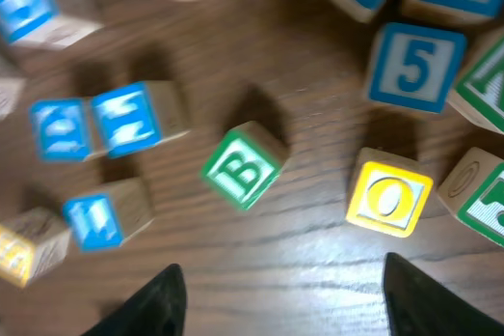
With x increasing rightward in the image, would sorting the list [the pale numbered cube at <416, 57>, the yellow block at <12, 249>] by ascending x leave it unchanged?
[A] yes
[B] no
B
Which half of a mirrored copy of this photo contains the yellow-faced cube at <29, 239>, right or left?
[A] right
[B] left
A
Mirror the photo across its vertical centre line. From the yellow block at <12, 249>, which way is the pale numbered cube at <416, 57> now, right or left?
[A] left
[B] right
A
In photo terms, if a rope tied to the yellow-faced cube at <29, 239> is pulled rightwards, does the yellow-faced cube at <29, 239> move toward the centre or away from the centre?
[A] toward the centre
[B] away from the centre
A
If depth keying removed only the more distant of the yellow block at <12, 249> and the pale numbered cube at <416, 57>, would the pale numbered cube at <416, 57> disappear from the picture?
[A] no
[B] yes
A
